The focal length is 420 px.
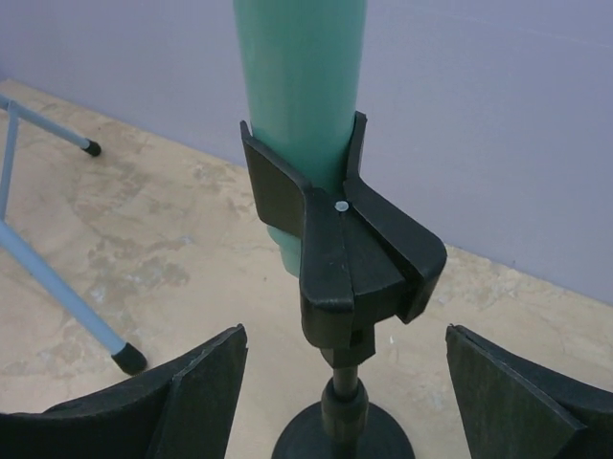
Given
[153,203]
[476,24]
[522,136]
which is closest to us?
[476,24]

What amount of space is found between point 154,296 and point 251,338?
4.50 inches

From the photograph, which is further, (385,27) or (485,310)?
(485,310)

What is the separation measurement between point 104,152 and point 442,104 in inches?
19.03

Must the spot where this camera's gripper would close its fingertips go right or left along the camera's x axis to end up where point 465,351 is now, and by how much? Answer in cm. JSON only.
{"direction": "right", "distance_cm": 3.4}

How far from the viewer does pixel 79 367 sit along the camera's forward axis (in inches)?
15.24

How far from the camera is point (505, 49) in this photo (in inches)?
12.12

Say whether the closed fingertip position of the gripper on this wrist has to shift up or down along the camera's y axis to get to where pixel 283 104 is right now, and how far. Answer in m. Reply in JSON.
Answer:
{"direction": "up", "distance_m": 0.071}

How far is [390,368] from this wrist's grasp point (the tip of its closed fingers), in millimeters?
241

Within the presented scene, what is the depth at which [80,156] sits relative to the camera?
0.62 metres

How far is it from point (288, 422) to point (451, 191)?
269 mm

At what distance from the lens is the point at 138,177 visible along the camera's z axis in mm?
579

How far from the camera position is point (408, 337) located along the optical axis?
38.3cm

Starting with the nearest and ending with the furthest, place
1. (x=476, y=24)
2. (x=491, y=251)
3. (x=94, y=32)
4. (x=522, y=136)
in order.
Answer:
(x=476, y=24)
(x=522, y=136)
(x=491, y=251)
(x=94, y=32)

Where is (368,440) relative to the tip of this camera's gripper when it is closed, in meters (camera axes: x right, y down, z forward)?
(0.033, 0.121, 0.160)

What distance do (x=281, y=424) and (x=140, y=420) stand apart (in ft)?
0.95

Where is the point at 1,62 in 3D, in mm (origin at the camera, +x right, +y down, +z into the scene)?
(-530, -292, 787)

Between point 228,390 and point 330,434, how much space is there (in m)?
0.12

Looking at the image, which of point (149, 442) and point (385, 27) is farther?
point (385, 27)

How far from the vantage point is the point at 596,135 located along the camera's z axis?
12.03 inches

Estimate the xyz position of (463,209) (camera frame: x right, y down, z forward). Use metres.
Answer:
(0.166, -0.021, 0.424)

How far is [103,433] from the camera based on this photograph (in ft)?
0.21

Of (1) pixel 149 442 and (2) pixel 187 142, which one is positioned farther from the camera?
(2) pixel 187 142

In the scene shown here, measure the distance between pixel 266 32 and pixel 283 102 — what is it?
18 millimetres

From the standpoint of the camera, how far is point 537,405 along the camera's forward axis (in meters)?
0.07

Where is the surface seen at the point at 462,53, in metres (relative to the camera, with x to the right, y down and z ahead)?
(0.128, -0.145, 0.329)

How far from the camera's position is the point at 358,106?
1.382 feet
